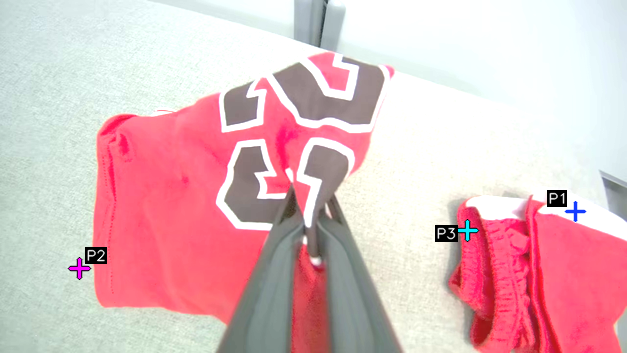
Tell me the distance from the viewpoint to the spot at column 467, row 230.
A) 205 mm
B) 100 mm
A
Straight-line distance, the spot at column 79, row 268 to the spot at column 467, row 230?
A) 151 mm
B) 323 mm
B
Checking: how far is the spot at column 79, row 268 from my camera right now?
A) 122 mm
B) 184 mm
B
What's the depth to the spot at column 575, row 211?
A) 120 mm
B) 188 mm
B
